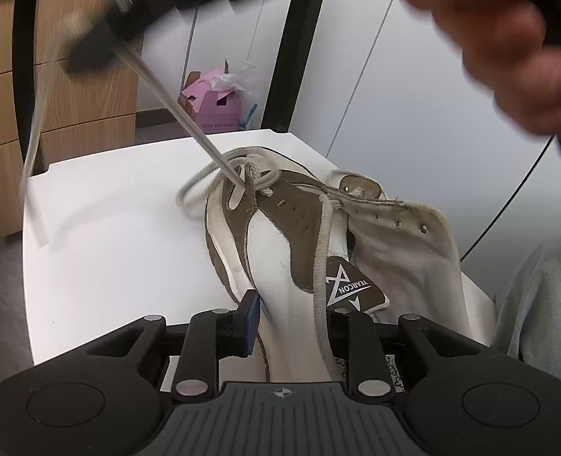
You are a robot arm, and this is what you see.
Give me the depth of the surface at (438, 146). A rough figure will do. Roughly 47 cm
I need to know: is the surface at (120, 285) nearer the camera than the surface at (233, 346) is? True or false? False
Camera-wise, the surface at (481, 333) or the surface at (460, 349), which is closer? The surface at (460, 349)
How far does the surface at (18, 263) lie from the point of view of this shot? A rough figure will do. Roughly 53 cm
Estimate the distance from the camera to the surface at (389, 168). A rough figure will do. Roughly 56 cm
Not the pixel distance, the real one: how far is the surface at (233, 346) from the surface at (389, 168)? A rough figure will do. Roughly 53 cm
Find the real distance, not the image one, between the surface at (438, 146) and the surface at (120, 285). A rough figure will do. Roughly 50 cm
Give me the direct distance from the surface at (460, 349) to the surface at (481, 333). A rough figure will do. Roughly 23 cm
